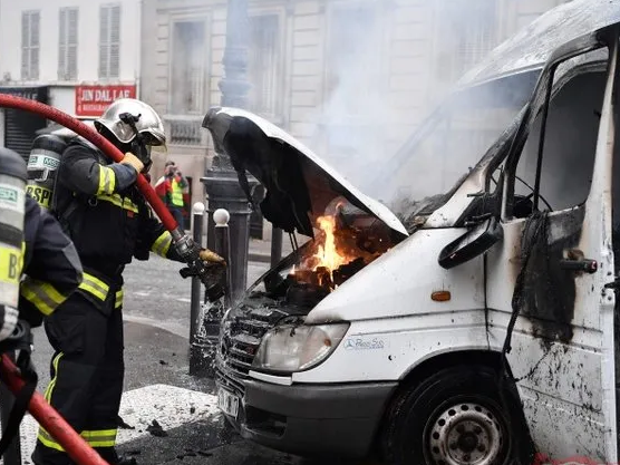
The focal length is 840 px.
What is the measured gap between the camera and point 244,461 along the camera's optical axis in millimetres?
4761

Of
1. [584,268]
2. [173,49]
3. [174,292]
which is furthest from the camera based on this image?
[173,49]

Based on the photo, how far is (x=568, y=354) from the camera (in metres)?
3.67

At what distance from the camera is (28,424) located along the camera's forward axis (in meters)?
5.24

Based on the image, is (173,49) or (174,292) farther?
(173,49)

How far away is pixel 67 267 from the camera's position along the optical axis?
2.75 m

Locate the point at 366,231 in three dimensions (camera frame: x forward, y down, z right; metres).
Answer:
(4.43, -0.01, 0.30)

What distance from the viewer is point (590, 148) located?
5268 mm

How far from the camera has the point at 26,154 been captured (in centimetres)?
2670

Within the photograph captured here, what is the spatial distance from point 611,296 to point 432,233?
859 mm

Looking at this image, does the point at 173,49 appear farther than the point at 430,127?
Yes

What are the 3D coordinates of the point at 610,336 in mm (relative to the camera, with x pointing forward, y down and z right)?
(3499, 435, 1260)

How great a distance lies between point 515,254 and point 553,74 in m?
0.87

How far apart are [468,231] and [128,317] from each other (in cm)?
588

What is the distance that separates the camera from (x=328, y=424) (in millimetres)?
3801

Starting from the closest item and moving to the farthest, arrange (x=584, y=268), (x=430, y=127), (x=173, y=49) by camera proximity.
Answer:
(x=584, y=268), (x=430, y=127), (x=173, y=49)

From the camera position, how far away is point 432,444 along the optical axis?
390 centimetres

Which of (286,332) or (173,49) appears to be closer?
(286,332)

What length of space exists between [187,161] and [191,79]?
226 centimetres

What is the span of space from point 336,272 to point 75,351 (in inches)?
55.7

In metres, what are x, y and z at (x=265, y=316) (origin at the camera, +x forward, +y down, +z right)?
(4.23, 0.42, -0.22)

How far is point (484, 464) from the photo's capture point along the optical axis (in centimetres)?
395

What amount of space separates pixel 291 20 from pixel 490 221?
16548 mm
